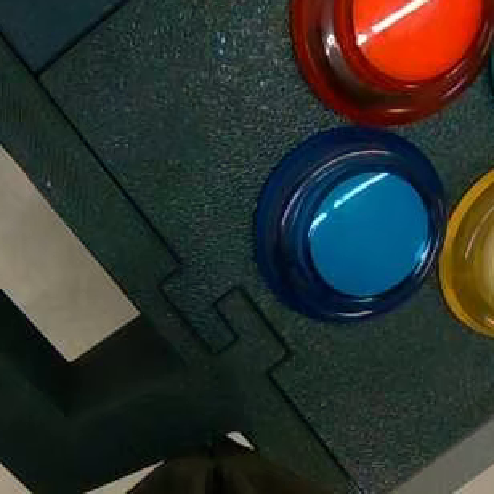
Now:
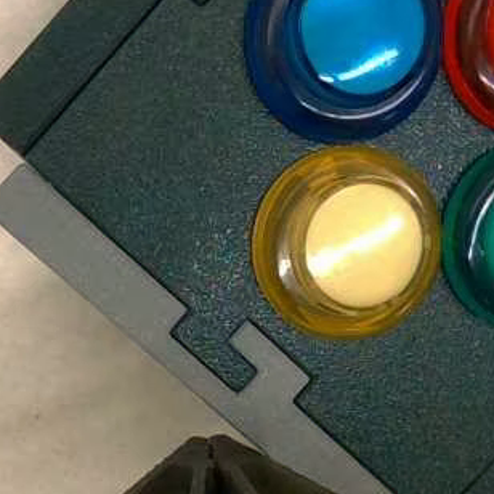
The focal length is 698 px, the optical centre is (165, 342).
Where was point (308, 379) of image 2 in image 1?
moved
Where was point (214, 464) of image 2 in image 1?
on the gripper
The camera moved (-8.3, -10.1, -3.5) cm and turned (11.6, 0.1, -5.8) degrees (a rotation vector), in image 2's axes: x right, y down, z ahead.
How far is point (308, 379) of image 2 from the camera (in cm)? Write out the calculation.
Match in image 1: it moved, so can't triangulate
Depth ≈ 13.0 cm
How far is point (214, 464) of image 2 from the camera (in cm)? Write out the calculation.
Match in image 1: it moves with the camera, so can't triangulate
Depth ≈ 12.2 cm
